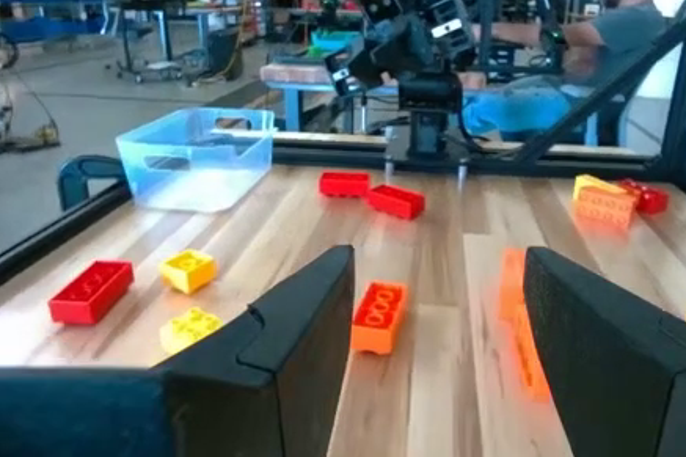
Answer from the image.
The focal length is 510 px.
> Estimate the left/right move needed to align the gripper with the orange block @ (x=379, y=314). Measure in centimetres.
left by 2.9
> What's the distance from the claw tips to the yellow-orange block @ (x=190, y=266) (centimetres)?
38.8
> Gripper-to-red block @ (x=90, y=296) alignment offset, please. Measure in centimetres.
left by 25.6, down by 16.2
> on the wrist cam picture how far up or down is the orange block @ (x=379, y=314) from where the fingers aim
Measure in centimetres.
down by 16.8
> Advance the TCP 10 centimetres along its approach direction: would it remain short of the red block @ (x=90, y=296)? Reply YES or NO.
YES
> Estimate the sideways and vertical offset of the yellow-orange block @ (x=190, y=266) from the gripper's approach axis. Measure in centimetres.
left by 19.6, down by 16.2
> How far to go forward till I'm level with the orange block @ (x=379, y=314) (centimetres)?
23.0
